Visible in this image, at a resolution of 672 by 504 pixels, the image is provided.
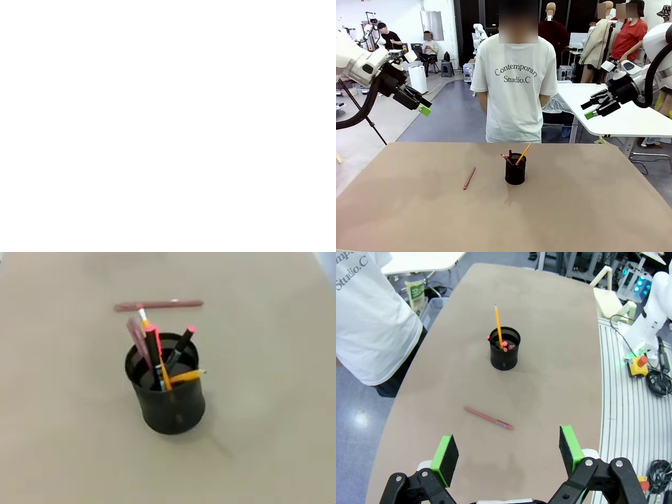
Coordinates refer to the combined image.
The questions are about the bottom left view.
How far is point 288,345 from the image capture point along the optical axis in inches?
21.89

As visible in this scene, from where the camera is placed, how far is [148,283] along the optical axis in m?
0.673

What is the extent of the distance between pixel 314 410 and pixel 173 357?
19.2 cm

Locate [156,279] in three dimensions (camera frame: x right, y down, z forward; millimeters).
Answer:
(-21, -168, 675)

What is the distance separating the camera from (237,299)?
0.622m

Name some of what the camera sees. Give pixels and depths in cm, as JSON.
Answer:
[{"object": "holder", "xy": [165, 393], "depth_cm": 43.1}, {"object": "pen", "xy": [159, 303], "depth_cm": 63.7}]

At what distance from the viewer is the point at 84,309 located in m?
0.658

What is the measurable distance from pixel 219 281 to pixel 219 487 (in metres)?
0.350

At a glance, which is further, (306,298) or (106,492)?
(306,298)

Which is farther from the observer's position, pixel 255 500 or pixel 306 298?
pixel 306 298

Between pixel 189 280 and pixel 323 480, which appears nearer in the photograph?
pixel 323 480

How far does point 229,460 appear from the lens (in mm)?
471

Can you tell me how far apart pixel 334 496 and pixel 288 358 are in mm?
204

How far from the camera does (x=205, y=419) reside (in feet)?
1.666

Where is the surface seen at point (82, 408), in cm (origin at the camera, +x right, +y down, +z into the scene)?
(-11.8, 4.0, 54.5)

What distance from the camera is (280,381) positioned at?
1.719ft

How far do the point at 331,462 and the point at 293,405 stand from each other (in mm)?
90

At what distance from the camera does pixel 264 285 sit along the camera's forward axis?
2.080 feet
